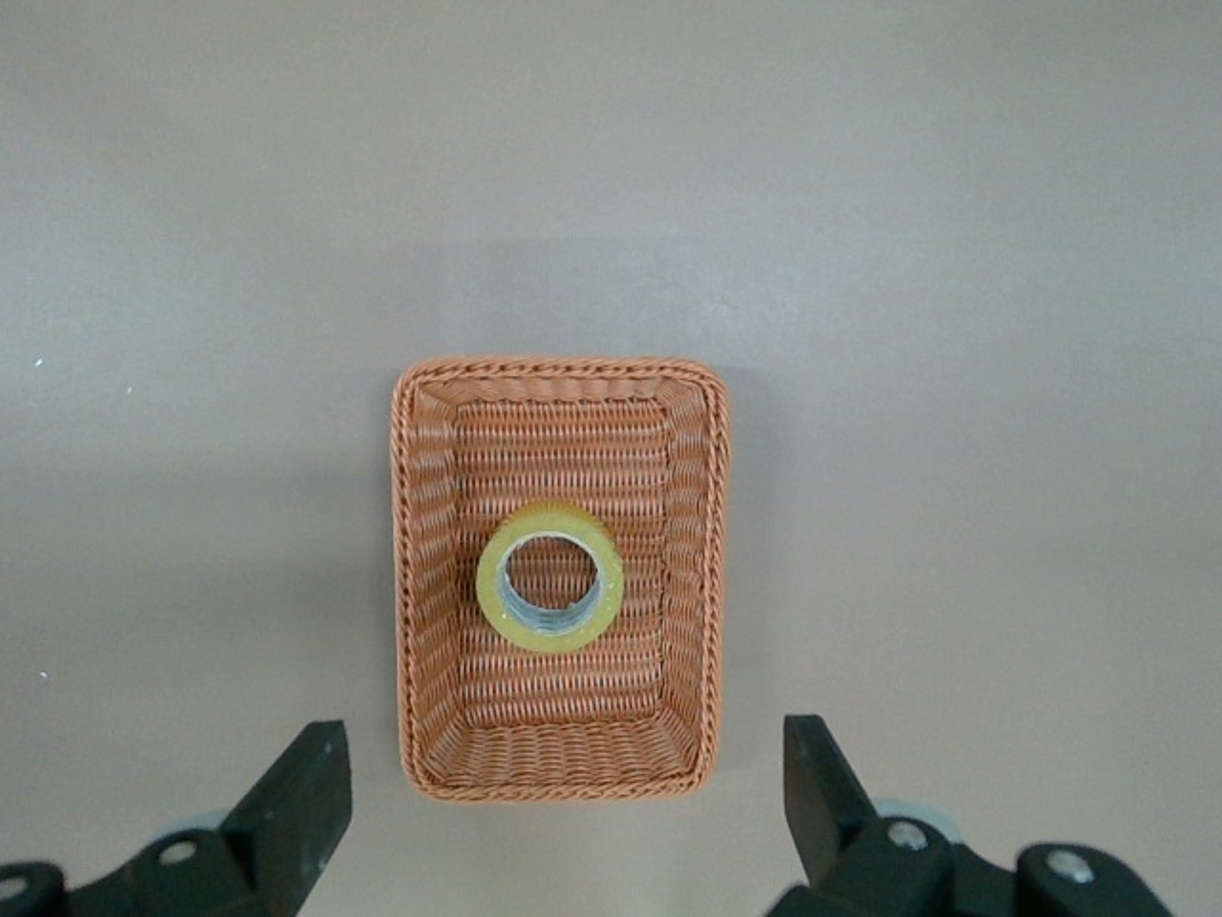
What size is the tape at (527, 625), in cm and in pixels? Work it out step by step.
Actual size ≈ 11.6 cm
Edge pixels: (550, 503), (550, 652)
Size in the image = 652 − 503 = 149 px
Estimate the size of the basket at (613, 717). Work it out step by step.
Actual size ≈ 33.6 cm
Edge pixels: (560, 360), (560, 797)
Size in the image = 797 − 360 = 437 px
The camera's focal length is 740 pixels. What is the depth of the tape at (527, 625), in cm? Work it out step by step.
Distance from the camera = focal length × actual size / size in the image = 740 × 11.6 / 149 = 57.6 cm
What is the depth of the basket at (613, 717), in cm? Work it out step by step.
Distance from the camera = focal length × actual size / size in the image = 740 × 33.6 / 437 = 56.9 cm
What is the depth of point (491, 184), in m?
0.572
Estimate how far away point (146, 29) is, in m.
0.548
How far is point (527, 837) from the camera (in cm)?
63.9
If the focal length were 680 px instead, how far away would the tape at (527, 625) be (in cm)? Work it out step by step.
Distance from the camera = focal length × actual size / size in the image = 680 × 11.6 / 149 = 52.9 cm
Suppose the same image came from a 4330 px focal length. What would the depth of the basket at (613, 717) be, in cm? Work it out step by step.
Distance from the camera = focal length × actual size / size in the image = 4330 × 33.6 / 437 = 332.9 cm
